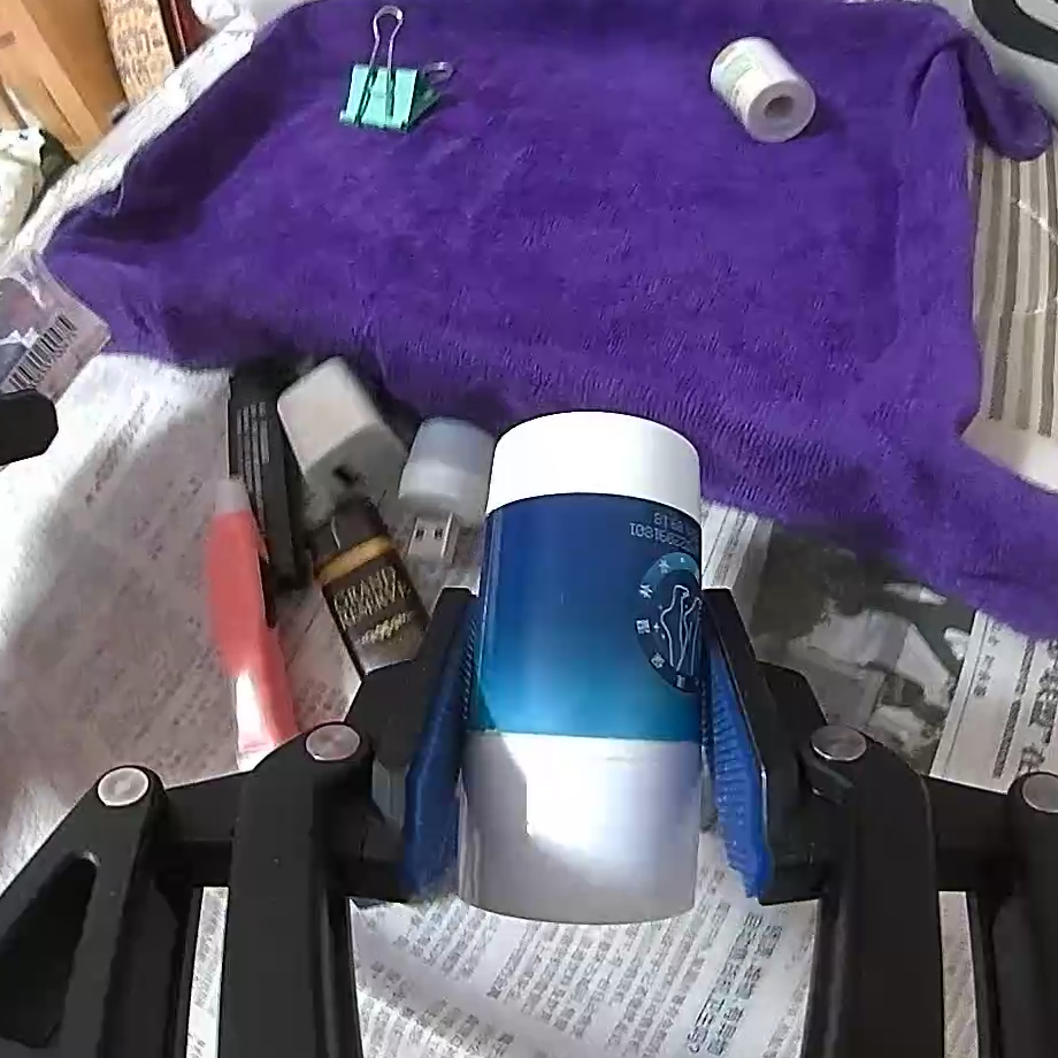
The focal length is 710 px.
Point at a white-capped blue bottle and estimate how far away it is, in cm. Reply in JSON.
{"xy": [580, 760], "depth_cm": 8.1}
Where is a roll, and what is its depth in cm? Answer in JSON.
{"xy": [758, 85], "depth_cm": 22.1}
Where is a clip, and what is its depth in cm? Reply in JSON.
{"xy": [388, 96], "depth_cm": 27.4}
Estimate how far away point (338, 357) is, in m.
0.19
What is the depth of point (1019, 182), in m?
0.22
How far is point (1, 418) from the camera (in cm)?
14.0
